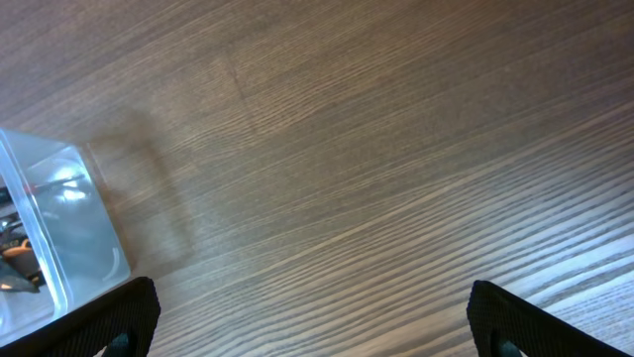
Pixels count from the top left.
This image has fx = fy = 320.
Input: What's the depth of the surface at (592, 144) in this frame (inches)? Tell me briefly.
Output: It's roughly 11 in from the lens.
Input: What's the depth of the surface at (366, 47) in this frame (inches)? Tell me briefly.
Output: It's roughly 12 in from the lens.
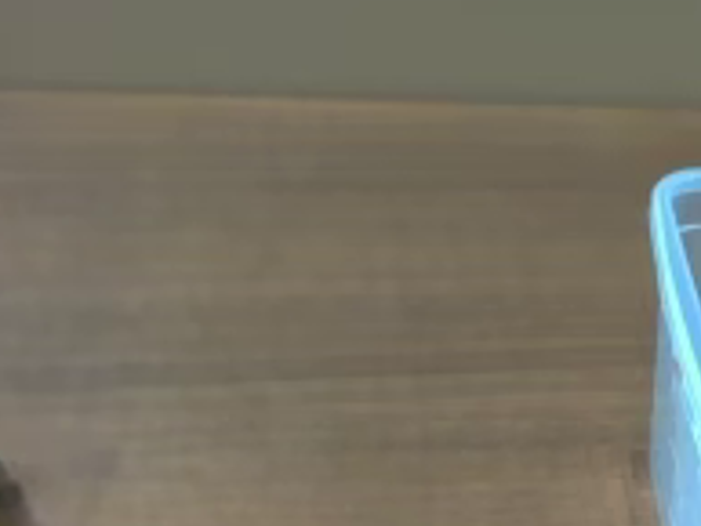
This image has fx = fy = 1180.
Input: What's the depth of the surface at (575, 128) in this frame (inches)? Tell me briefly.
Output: It's roughly 23 in from the lens.
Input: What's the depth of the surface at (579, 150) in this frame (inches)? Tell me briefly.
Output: It's roughly 22 in from the lens.
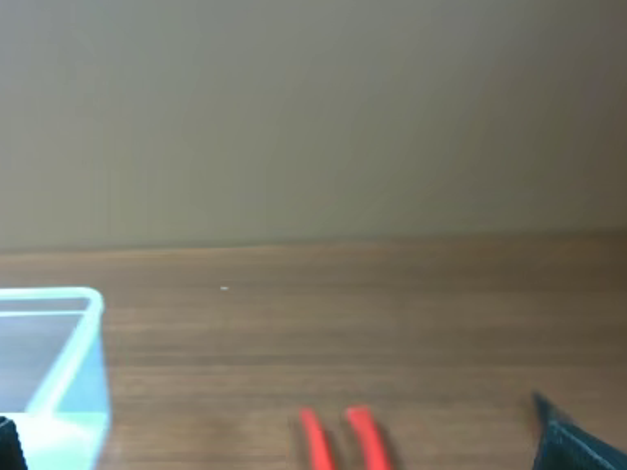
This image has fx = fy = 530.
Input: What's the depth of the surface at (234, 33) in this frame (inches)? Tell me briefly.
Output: It's roughly 21 in from the lens.
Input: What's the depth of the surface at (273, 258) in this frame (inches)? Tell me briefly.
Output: It's roughly 23 in from the lens.
